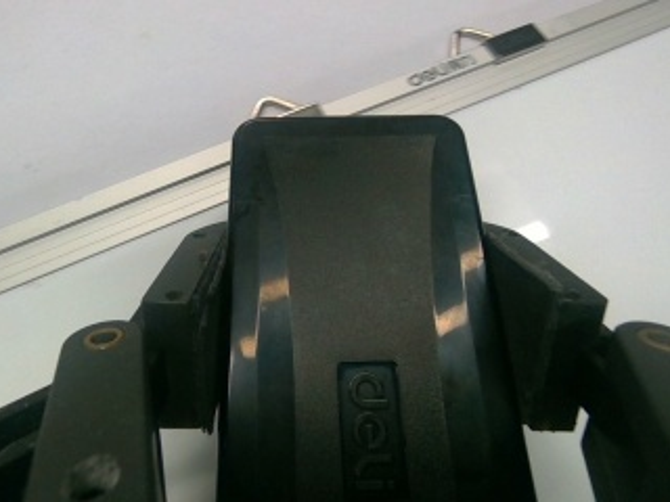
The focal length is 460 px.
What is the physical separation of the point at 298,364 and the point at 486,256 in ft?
0.124

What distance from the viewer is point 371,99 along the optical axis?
0.428 ft

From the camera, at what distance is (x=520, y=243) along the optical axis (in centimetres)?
8.1

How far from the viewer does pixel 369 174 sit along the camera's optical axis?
0.084m

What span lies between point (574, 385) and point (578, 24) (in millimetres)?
131

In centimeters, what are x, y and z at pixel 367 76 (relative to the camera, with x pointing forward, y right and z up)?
(15.3, 1.1, 5.8)

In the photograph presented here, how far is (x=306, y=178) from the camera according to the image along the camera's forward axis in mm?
83

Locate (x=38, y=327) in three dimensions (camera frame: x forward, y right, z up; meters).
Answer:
(0.105, -0.072, -0.019)

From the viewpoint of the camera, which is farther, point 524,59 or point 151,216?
point 524,59

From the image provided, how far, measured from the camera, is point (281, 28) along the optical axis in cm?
16.0

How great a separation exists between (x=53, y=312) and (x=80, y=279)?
0.010 metres

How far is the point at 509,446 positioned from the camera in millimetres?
67

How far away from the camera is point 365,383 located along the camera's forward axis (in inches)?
2.66

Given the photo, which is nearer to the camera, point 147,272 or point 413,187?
point 413,187

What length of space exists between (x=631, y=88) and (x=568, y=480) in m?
0.118

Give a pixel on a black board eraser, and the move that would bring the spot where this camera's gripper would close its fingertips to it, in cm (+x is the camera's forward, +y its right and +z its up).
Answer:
(350, 239), offset (-3.4, 0.1, 0.4)

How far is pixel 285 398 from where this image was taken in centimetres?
6.6

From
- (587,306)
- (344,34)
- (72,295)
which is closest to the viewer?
(587,306)
